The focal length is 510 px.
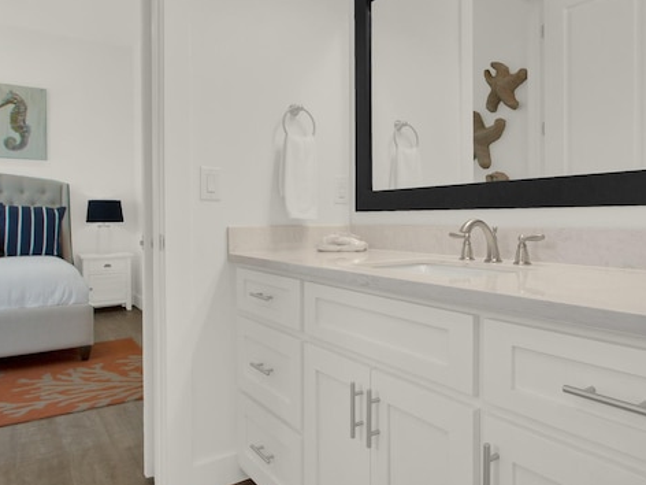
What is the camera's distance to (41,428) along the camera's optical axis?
98.9 inches

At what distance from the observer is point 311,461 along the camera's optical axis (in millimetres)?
1415

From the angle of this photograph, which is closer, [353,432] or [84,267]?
[353,432]

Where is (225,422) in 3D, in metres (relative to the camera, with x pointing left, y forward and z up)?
(0.35, 1.89, -0.65)

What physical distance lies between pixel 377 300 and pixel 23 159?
16.1ft

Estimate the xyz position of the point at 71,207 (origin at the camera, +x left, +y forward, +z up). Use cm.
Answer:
(246, 523, 35)

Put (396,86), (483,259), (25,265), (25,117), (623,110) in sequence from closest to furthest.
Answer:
1. (623,110)
2. (483,259)
3. (396,86)
4. (25,265)
5. (25,117)

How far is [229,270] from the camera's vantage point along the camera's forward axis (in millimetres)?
1898

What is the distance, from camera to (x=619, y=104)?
48.4 inches

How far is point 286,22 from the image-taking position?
6.53ft

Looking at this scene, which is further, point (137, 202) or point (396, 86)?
point (137, 202)

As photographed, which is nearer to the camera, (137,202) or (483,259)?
(483,259)

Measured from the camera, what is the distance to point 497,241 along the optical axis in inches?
59.5

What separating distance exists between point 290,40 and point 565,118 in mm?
1125

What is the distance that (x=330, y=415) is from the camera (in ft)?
4.36

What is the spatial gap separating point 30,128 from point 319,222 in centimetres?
408

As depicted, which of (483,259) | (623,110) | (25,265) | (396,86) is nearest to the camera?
(623,110)

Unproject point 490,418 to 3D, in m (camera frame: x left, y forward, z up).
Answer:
(-0.30, 0.88, -0.31)

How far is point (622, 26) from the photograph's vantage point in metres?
1.22

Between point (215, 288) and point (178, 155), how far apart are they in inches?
19.1

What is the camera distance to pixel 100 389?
301 centimetres

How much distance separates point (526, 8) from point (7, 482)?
2.45 m

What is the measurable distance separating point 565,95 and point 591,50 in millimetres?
132
